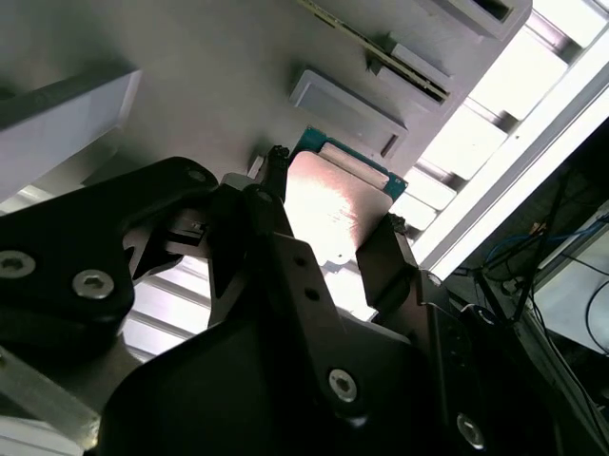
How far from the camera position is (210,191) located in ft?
0.35

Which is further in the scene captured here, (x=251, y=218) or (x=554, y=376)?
(x=554, y=376)

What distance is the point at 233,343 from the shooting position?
7.0 cm

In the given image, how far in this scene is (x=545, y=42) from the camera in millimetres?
175

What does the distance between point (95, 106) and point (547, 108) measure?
0.21 meters

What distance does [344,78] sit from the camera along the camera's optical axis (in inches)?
7.02

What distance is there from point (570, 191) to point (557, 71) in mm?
1146

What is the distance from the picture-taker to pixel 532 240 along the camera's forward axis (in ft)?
3.56

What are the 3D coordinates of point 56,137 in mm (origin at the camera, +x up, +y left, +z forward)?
(32, 89, 134)

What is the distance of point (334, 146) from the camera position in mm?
134

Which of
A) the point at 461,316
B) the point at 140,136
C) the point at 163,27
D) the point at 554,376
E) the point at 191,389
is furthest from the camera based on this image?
the point at 554,376

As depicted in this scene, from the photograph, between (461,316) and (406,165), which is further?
(406,165)

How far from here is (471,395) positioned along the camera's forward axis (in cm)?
7.4

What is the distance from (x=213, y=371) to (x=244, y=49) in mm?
153

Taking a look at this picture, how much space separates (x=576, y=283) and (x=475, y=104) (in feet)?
4.05

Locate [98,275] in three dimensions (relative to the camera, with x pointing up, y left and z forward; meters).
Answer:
(-0.009, 0.036, 0.065)

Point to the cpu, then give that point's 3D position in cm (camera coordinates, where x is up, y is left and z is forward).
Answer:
[333, 210], at (0.6, -1.2, 15.0)

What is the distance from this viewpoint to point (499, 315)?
39.09 inches
